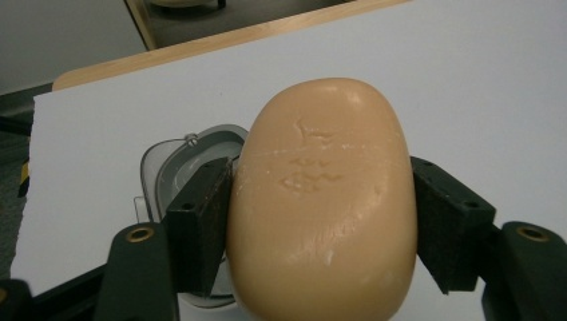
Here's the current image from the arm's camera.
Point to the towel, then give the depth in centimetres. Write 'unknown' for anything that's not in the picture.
unknown
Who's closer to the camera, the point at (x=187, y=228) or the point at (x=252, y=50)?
point at (x=187, y=228)
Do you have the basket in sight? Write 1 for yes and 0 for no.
0
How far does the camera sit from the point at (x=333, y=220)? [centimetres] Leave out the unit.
7.3
